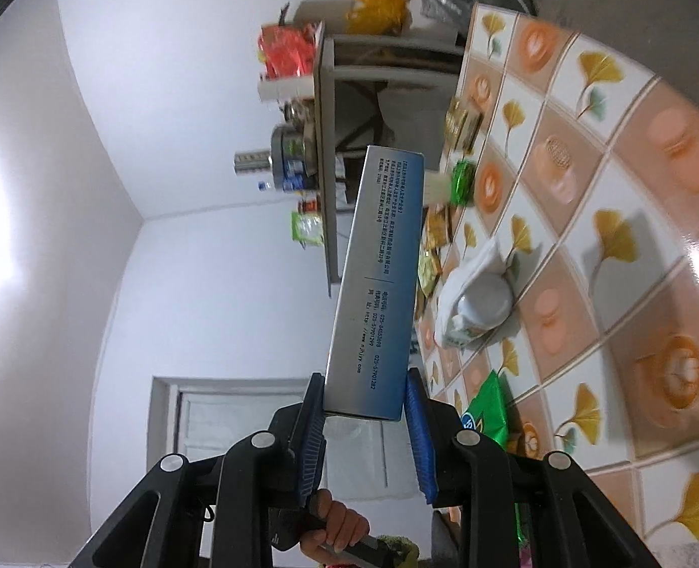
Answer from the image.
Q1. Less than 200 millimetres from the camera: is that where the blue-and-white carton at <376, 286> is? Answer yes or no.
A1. Yes.

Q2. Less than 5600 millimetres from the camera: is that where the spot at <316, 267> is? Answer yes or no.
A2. Yes.

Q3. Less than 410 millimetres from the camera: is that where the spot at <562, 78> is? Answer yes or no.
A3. Yes.

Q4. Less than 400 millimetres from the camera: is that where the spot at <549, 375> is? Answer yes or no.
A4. Yes.

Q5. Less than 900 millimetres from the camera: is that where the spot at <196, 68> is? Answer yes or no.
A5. No.

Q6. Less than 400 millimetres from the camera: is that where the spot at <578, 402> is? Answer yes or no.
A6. Yes.

